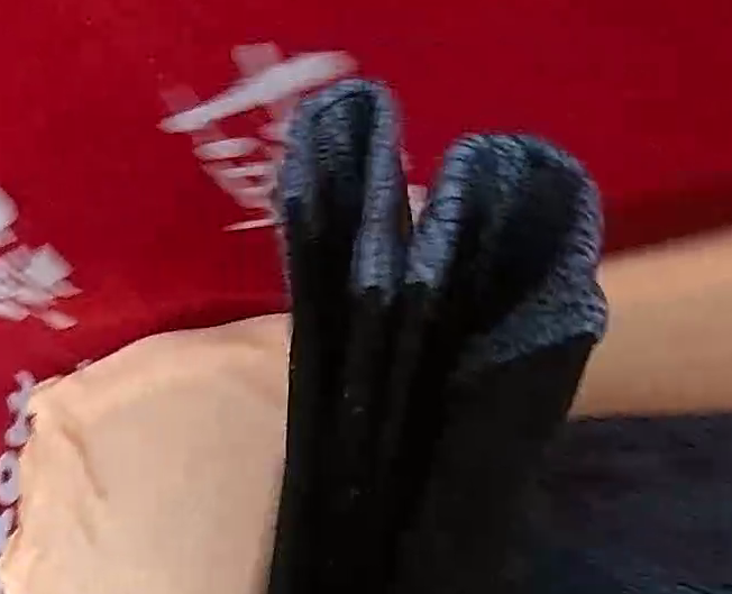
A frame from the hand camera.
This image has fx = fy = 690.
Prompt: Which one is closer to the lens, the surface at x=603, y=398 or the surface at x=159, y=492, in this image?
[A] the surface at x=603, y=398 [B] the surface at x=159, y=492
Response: [A] the surface at x=603, y=398

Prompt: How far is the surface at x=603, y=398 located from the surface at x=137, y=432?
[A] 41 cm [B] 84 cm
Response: [A] 41 cm

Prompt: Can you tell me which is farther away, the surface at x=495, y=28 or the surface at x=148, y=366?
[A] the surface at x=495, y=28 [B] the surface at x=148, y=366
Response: [B] the surface at x=148, y=366

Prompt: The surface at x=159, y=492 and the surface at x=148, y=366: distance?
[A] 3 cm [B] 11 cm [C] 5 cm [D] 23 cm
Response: [B] 11 cm

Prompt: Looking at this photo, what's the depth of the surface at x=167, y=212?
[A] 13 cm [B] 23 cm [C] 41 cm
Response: [C] 41 cm

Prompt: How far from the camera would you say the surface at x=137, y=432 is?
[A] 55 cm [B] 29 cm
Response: [A] 55 cm

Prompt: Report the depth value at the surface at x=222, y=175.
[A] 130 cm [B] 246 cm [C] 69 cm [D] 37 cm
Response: [D] 37 cm

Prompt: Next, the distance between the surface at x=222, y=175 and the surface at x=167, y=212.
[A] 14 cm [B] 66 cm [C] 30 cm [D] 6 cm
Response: [D] 6 cm

